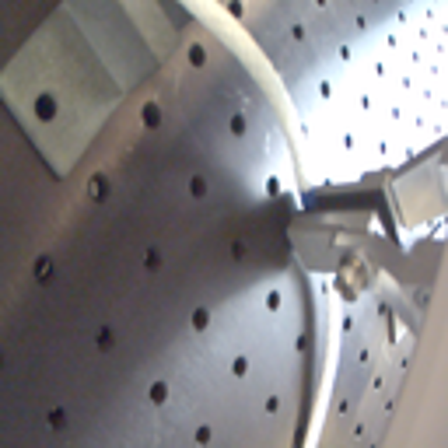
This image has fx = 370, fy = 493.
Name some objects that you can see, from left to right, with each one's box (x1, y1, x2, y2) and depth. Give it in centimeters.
- metal bracket: [0, 0, 186, 178], 9.8 cm
- white cable: [304, 287, 343, 448], 16.5 cm

